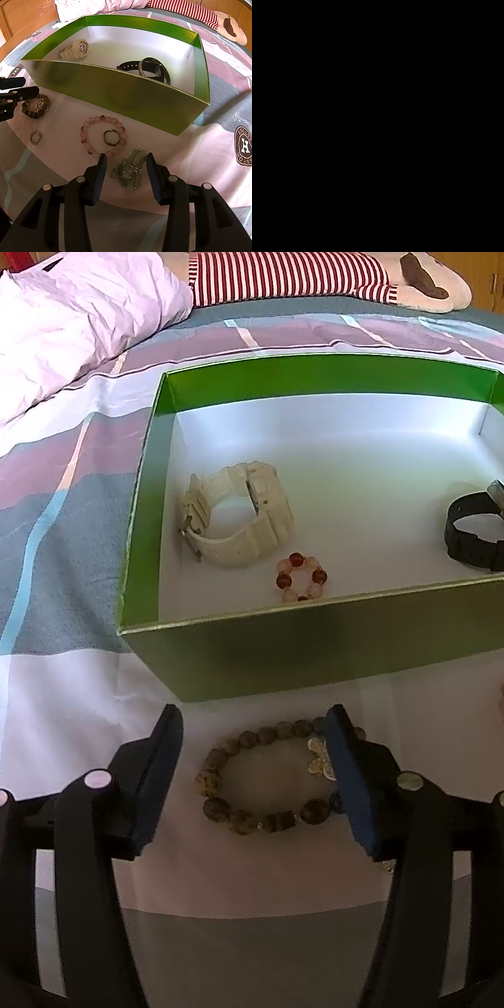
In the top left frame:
ok so the green box at <109, 89> and the white watch at <77, 49>, which one is further away from the camera in this shot
A. the green box B. the white watch
=> B
Seen from the camera, which is farther off, point <131, 180> or point <51, 48>?
A. point <131, 180> B. point <51, 48>
=> B
From this vantage point, how far off is the black watch at <148, 67>?
A. 0.51 meters B. 0.11 meters C. 0.18 meters D. 0.30 meters
=> C
Depth of point <196, 69> from the viewer?
A. 0.25 meters B. 0.86 meters C. 0.47 meters D. 0.14 meters
=> D
Do you think point <223, 82> or point <39, 108> is closer to the camera?
A. point <223, 82> B. point <39, 108>
=> B
Find the depth of point <147, 54>.
A. 0.44 meters B. 0.22 meters
=> B
